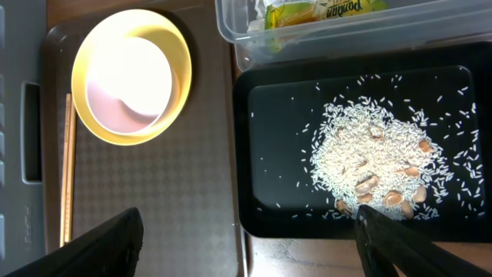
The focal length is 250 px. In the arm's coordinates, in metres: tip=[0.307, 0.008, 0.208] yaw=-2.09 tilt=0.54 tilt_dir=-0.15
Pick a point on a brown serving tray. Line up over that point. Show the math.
Brown serving tray: at (167, 176)
Where the gripper would land: (282, 179)
Error right in the picture: about -0.153 m
Error up in the picture: about -0.001 m
Picture right, in the arm's axes = (cos(yaw), sin(yaw)) = (cos(-2.09), sin(-2.09)) = (-0.496, -0.868)
Picture up, in the arm's axes = (-sin(yaw), cos(yaw)) = (0.868, -0.496)
Move = error right * picture right + error up * picture up = -0.153 * (-0.496, -0.868) + (-0.001) * (0.868, -0.496) = (0.075, 0.133) m
Goal = tip + move = (0.307, 0.008) + (0.075, 0.133) = (0.382, 0.141) m
Length of the move = sqrt(0.075^2 + 0.133^2) = 0.153 m
Lined up before the move (within 0.02 m)? 0.153 >= 0.02, so no
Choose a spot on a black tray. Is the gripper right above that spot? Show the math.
Black tray: at (440, 70)
Where the gripper would land: (282, 179)
Error right in the picture: about 0.172 m
Error up in the picture: about 0.122 m
Picture right, in the arm's axes = (cos(yaw), sin(yaw)) = (cos(-2.09), sin(-2.09)) = (-0.496, -0.868)
Picture up, in the arm's axes = (-sin(yaw), cos(yaw)) = (0.868, -0.496)
Move = error right * picture right + error up * picture up = 0.172 * (-0.496, -0.868) + 0.122 * (0.868, -0.496) = (0.021, -0.210) m
Goal = tip + move = (0.307, 0.008) + (0.021, -0.210) = (0.328, -0.202) m
Length of the move = sqrt(0.021^2 + (-0.210)^2) = 0.211 m
Lined up (within 0.02 m)? 0.211 >= 0.02, so no
